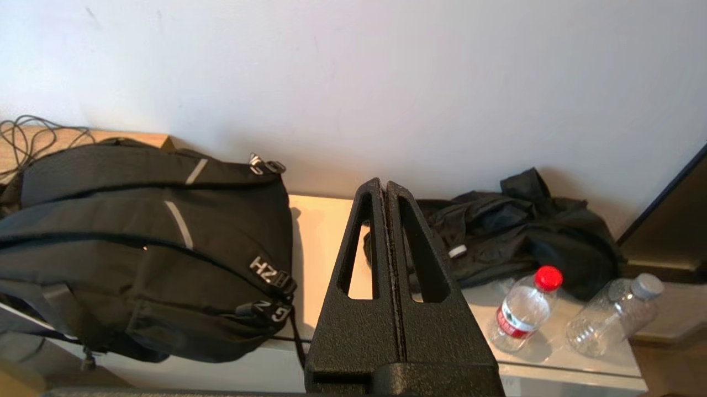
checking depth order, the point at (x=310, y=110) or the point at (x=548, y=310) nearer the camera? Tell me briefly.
That would be the point at (x=548, y=310).
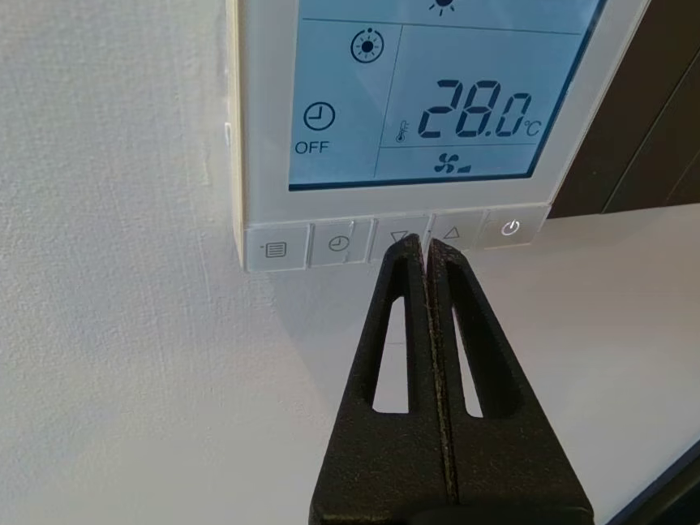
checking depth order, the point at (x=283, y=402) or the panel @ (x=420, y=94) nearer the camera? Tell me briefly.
That would be the panel @ (x=420, y=94).
